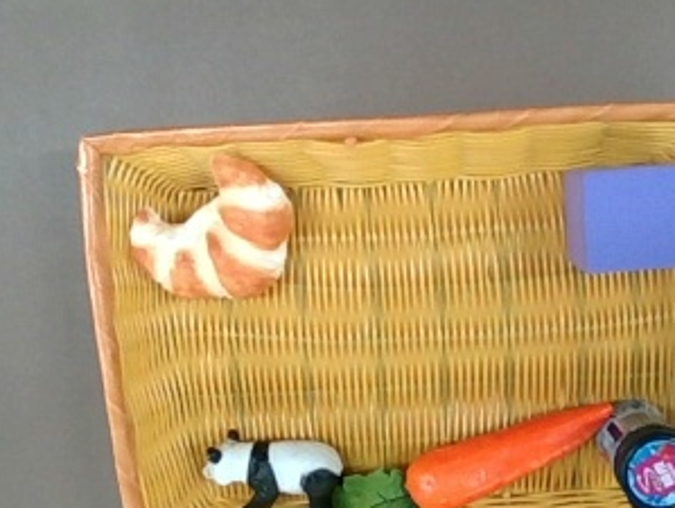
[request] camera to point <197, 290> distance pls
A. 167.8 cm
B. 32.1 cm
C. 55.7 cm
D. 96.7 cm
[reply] C
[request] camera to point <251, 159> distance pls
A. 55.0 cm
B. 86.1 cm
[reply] A
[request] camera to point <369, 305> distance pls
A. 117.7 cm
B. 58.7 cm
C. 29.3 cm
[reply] B
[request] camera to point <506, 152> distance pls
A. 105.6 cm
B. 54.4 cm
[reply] B
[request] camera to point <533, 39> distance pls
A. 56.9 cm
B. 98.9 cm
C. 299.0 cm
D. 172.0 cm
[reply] A
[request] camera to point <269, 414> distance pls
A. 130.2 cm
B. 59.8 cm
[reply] B
